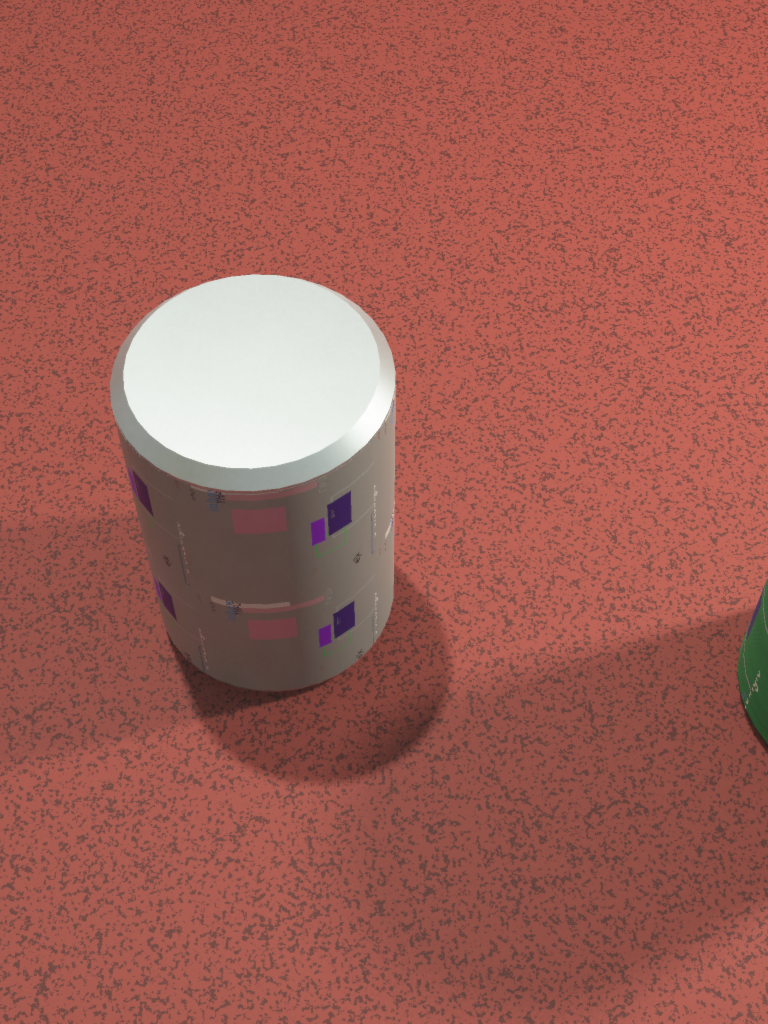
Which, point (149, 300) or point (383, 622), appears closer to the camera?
point (383, 622)

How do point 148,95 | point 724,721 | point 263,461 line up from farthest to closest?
point 148,95 → point 724,721 → point 263,461

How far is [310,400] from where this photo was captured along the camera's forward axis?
367mm

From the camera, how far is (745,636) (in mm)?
438

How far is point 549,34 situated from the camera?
63.1 cm

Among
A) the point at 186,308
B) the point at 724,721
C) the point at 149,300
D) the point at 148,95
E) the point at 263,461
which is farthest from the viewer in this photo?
the point at 148,95

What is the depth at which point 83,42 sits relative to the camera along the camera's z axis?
0.628m

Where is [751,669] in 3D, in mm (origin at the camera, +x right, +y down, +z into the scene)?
(107, 46, 424)

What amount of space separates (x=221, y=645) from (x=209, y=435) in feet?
0.274

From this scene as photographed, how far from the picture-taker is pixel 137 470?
0.372m

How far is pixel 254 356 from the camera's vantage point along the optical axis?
37.6cm

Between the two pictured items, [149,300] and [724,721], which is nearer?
[724,721]

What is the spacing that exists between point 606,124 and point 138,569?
0.277 m

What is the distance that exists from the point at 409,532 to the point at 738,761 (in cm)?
12.7

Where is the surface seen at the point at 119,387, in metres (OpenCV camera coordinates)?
(-0.068, -0.032, 0.371)

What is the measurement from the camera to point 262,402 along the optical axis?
1.203 feet

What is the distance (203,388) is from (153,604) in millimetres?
113

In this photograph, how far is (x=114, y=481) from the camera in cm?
49.0

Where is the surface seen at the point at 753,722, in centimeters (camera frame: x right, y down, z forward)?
(11.0, 6.2, 43.1)

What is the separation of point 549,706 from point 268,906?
103 mm

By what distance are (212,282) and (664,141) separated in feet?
0.886

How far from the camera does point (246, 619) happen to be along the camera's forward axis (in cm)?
40.5
